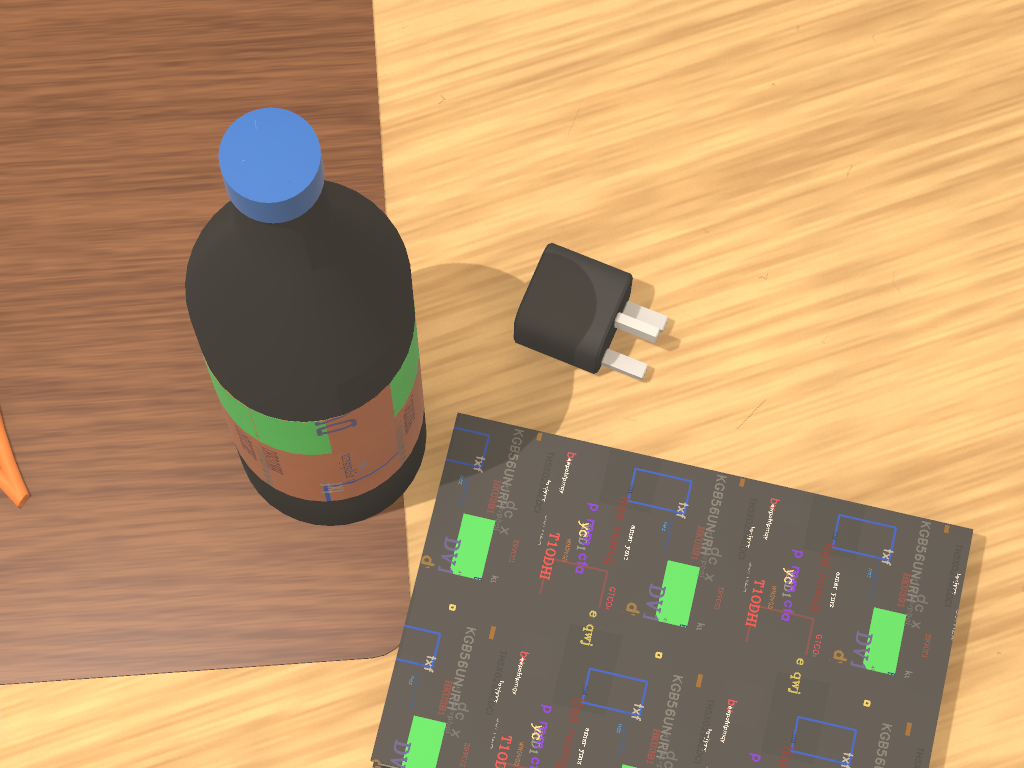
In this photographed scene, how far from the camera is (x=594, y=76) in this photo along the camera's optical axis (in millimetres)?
1104

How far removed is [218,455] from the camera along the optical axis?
3.455ft

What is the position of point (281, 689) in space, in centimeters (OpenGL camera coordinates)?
(-9.0, -12.0, -102.7)

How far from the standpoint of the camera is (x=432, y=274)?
107.8 centimetres

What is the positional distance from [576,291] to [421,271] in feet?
0.246

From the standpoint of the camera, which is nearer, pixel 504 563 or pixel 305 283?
pixel 305 283

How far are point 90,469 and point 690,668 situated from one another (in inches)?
9.95

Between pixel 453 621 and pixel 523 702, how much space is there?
42 mm

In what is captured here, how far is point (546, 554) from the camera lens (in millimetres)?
1026

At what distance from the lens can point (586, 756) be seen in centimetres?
100.3

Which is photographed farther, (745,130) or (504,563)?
(745,130)

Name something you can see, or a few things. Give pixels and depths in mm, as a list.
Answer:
- charger (582,313): 1036 mm
- bottle (308,328): 844 mm

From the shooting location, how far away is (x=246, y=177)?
0.766 m

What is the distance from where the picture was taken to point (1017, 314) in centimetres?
107.4

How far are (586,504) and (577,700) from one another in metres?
0.078

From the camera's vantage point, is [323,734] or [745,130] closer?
[323,734]

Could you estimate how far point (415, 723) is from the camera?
100.6cm

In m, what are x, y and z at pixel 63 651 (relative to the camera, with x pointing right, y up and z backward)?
(-0.176, -0.105, -1.030)
